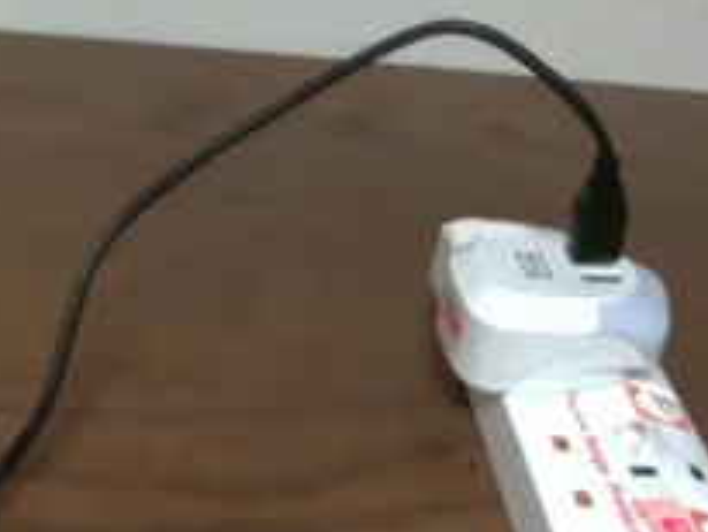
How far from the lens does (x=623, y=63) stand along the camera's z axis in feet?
2.13

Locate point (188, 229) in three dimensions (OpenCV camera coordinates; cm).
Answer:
(-6.8, -1.5, 45.5)

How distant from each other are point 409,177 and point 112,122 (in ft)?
0.47

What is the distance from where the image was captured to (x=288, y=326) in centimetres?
41.1

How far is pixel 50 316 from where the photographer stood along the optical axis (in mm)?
393

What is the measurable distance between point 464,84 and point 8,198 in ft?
0.90

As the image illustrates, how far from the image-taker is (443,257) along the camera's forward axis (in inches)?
15.43

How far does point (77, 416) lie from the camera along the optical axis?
1.158ft

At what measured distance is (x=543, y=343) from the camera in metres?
0.35

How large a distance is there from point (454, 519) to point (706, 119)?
1.228ft

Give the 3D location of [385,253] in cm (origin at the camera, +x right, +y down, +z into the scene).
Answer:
(1.2, -0.5, 46.3)

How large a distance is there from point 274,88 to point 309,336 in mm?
213

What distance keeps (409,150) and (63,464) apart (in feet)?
0.88

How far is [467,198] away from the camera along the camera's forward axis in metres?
0.52

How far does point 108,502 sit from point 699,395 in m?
0.22

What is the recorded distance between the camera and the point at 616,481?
329mm

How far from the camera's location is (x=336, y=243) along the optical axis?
46.5 cm

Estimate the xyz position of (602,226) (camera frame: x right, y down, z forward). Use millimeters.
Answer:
(78, -13, 359)
